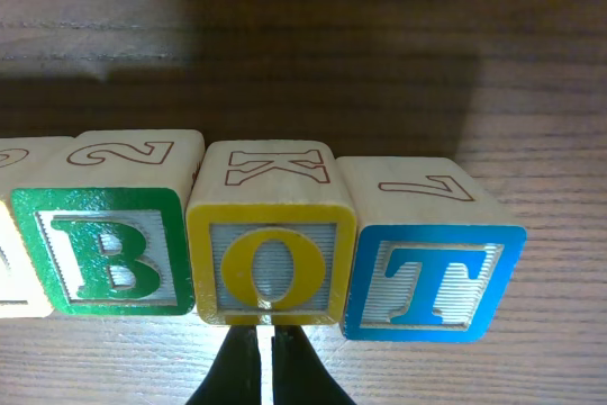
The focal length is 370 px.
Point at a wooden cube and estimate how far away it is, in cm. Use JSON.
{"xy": [101, 204], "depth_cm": 6.3}
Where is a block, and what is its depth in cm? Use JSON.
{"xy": [271, 213], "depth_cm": 6.2}
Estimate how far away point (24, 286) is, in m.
0.07
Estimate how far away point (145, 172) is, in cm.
6.6
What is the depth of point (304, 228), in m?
0.06
